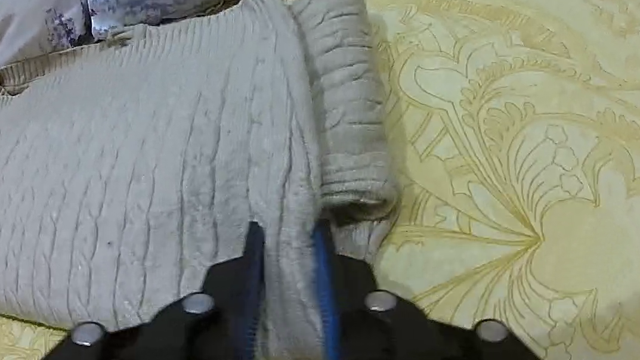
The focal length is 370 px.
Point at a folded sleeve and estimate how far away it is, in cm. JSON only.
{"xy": [345, 89], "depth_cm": 15.0}
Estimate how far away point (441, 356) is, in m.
0.060
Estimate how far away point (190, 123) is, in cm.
16.7
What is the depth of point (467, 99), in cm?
16.3
